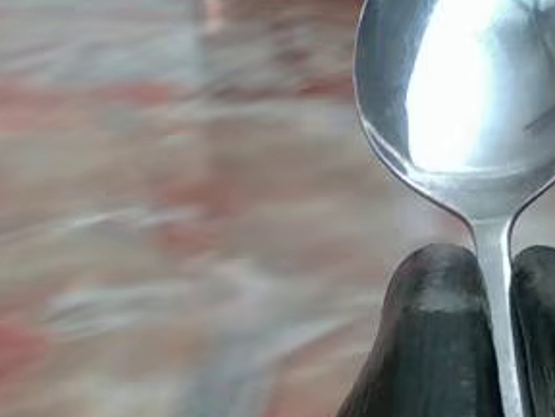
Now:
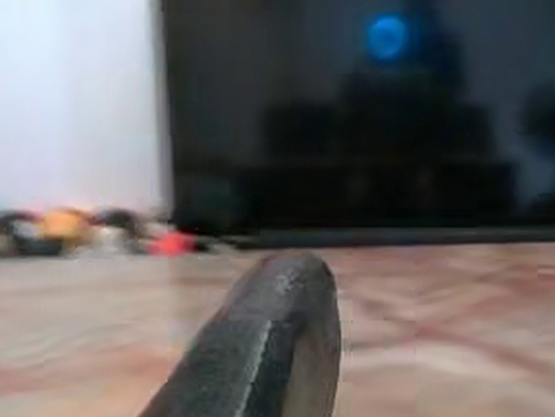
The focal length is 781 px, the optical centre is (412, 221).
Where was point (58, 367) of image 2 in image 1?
out of view
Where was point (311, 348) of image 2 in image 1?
on the gripper
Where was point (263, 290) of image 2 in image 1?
on the gripper
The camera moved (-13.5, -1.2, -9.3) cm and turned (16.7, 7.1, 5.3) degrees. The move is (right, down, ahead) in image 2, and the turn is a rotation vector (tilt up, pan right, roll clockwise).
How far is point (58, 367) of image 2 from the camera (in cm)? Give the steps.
Match in image 1: out of view, so can't triangulate
Depth: about 53.2 cm
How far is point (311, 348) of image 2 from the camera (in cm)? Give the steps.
Match in image 1: it moves with the camera, so can't triangulate
Depth: about 8.1 cm
